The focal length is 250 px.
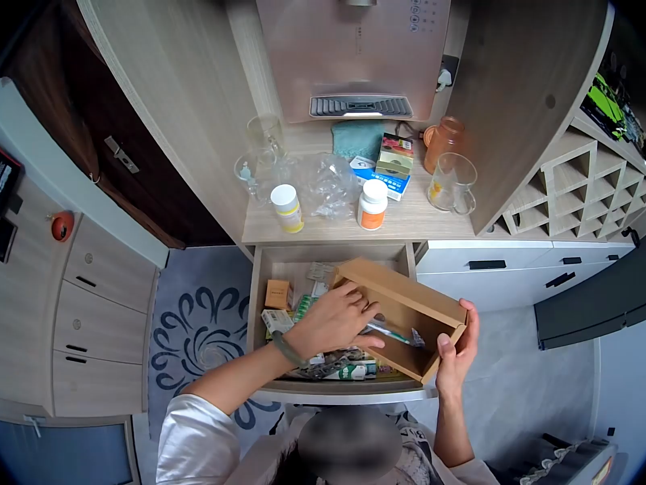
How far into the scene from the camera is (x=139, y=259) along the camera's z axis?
1378 mm

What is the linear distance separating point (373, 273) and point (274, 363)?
0.628 feet

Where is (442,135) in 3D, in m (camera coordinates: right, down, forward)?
(0.258, -0.236, 0.460)

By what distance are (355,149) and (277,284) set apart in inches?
14.60

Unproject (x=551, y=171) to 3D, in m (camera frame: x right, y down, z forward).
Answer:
(0.373, -0.123, 0.263)

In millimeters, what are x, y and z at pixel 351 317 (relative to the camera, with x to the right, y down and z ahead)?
(41, 106, 342)

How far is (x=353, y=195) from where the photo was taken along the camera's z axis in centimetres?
49.5

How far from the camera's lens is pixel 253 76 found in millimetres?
491

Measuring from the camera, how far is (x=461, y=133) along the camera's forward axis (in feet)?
1.41

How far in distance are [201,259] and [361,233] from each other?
1557 millimetres

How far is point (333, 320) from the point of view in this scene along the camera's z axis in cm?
32.9

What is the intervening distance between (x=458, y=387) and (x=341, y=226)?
1.204 ft

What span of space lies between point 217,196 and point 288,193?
4.93 inches

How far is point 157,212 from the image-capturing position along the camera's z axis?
1.26 metres

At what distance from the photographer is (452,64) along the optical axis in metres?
0.41

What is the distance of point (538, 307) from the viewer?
49.36 inches

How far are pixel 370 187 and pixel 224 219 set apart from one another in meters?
0.27

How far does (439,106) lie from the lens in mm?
538
